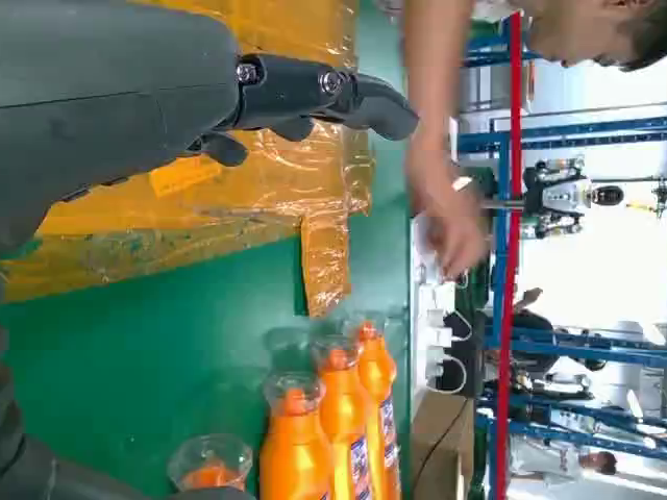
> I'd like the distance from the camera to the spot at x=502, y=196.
100.0 inches
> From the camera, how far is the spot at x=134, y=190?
12.4 inches
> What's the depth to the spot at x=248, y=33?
17.4 inches
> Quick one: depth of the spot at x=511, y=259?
97.7 inches
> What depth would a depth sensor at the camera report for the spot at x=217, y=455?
14.0 inches
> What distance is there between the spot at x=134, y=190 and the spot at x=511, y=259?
95.8 inches
